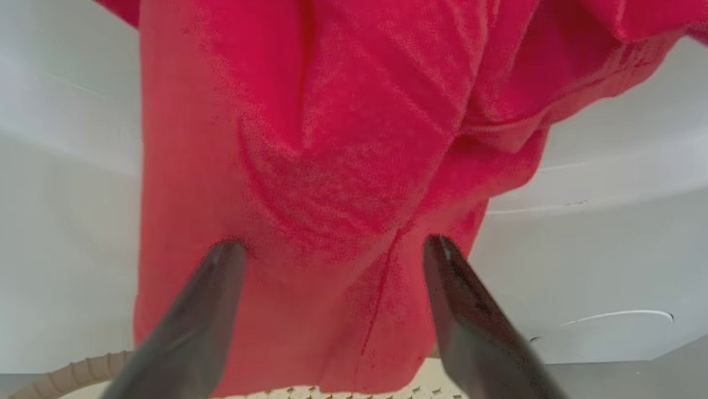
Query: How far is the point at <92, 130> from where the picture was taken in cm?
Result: Maybe 13.4 centimeters.
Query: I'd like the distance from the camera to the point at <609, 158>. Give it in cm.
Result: The camera is 17.4 centimeters from the point at <609, 158>.
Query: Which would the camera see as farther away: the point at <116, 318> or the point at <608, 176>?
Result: That would be the point at <116, 318>.
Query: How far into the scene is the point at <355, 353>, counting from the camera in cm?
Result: Somewhere near 14.3 centimeters.
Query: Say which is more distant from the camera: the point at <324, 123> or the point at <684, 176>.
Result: Looks like the point at <684, 176>.
